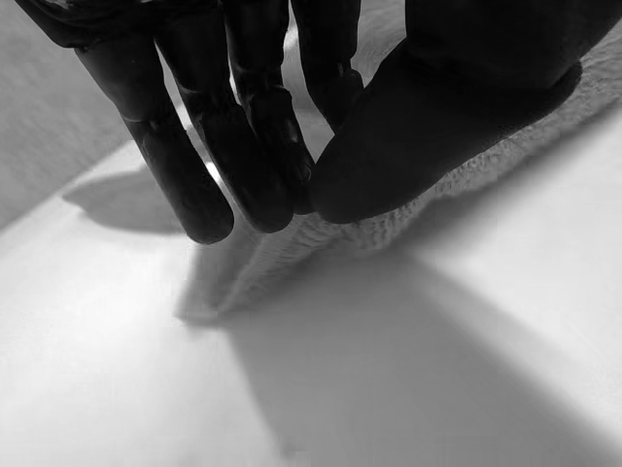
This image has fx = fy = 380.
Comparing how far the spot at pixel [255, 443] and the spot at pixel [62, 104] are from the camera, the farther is the spot at pixel [62, 104].
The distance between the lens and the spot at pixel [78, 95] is 54.6cm.
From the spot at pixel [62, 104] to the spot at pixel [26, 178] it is 12.3cm.
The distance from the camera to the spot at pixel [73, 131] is 56.0cm.
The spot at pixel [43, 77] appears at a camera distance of 52.0cm.
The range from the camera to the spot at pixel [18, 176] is 55.0cm.
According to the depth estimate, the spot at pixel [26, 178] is 55.6cm from the camera.
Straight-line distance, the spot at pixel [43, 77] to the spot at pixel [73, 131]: 7.7cm.
